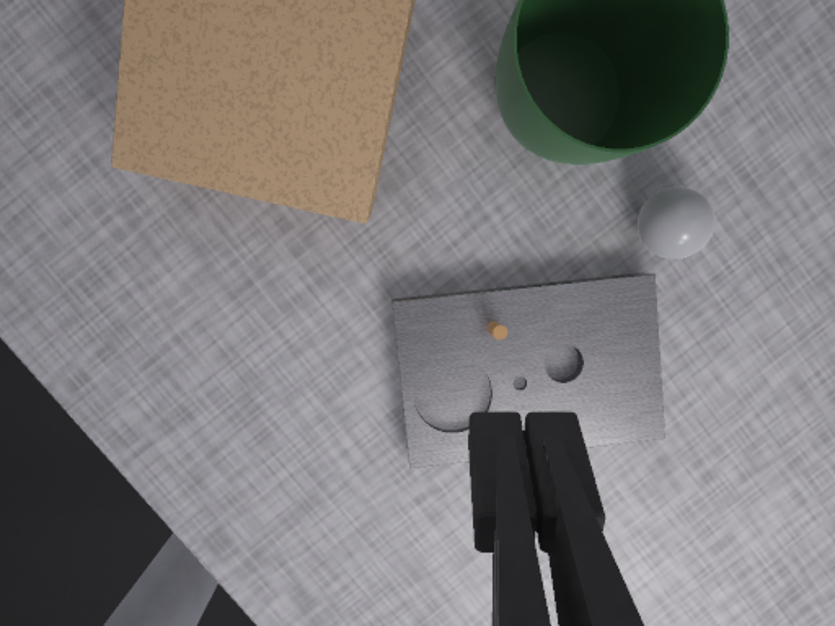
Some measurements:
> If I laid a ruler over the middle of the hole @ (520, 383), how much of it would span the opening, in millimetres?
8 millimeters
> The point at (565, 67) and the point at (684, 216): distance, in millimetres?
107 millimeters
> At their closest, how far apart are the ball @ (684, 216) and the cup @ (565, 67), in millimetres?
34 millimeters
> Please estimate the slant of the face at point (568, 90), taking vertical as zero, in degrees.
90°
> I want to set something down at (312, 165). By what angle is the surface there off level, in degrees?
12°
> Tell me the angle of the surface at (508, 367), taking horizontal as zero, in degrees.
1°
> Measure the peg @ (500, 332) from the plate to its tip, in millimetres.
19 millimeters
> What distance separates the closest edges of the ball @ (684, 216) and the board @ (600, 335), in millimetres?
10 millimeters
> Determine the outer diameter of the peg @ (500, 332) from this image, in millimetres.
8 millimeters
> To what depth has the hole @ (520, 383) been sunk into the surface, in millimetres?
4 millimeters
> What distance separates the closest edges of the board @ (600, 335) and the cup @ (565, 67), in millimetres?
65 millimeters
